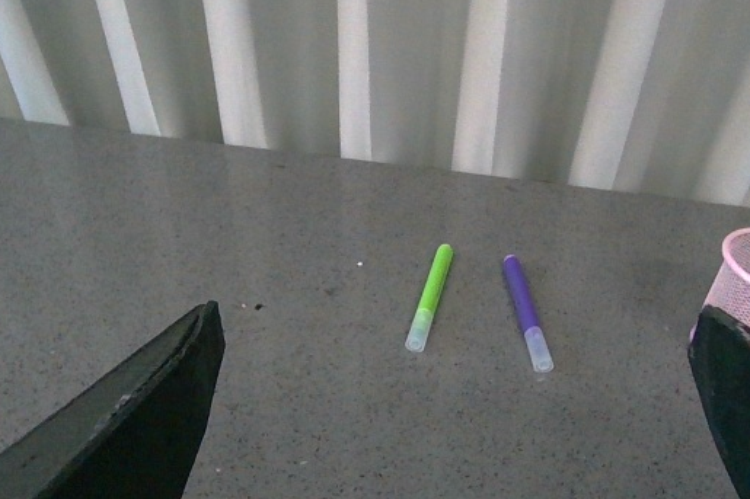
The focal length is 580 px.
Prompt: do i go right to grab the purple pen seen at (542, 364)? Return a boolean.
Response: True

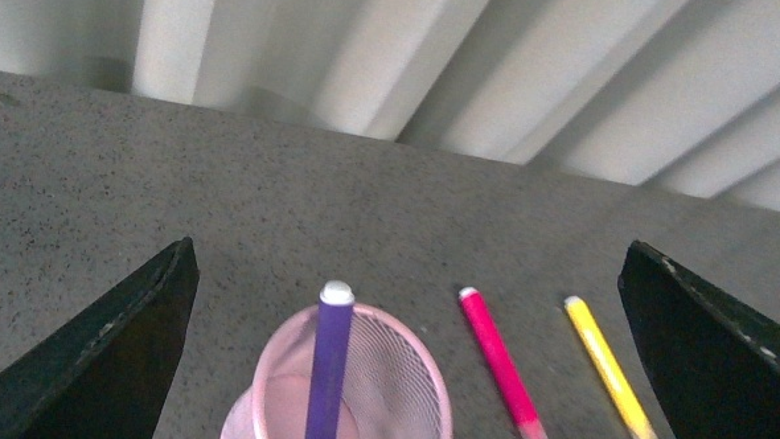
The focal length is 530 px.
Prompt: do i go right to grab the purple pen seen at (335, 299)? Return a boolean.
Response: False

